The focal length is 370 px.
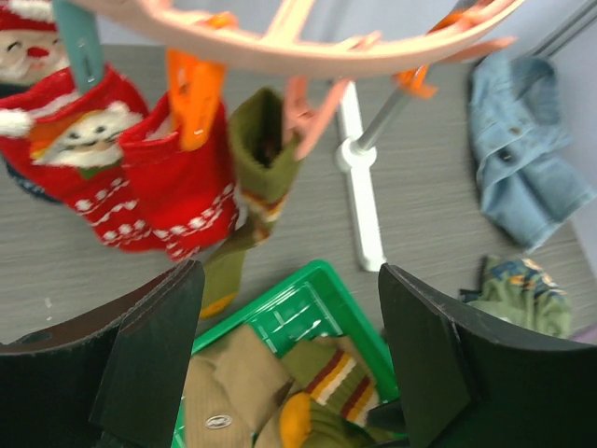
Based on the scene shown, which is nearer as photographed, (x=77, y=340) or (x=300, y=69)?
(x=77, y=340)

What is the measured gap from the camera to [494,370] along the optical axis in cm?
6.5

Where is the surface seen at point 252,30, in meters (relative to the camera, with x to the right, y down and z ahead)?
(-0.074, -0.306, 0.569)

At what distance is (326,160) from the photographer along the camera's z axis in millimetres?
573

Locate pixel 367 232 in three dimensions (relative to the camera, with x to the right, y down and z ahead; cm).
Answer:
(9.7, 1.0, 52.6)

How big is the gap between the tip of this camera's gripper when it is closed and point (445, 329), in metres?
0.074

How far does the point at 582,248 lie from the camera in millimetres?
675

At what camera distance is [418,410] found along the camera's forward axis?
0.103m

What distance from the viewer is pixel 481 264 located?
1.945 feet

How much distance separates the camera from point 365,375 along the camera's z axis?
44.8cm

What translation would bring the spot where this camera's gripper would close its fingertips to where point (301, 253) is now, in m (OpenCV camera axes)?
(0.007, 0.020, 0.360)

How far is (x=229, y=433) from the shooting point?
1.315ft

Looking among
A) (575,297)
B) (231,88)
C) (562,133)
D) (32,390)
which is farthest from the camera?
(562,133)

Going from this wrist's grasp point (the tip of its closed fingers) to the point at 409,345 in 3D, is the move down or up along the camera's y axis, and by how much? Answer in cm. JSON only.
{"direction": "down", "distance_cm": 1.8}

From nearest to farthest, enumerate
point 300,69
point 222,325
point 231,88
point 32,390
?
point 32,390, point 300,69, point 222,325, point 231,88

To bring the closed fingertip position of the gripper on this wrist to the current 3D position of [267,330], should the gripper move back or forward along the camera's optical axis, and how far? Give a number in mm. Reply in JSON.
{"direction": "forward", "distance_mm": 308}

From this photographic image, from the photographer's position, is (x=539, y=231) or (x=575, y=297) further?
(x=575, y=297)

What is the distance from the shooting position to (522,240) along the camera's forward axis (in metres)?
0.595

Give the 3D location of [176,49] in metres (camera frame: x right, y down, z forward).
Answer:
(-0.044, -0.064, 0.132)

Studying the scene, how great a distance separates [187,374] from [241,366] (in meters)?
0.059

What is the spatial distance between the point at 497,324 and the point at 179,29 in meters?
0.131

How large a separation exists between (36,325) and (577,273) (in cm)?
82.6

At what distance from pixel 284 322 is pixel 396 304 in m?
0.359

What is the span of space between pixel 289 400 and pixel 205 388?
0.095m

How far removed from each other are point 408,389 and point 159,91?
53.8 cm

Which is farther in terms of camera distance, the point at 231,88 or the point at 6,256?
the point at 231,88

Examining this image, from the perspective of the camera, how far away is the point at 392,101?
1.458 feet
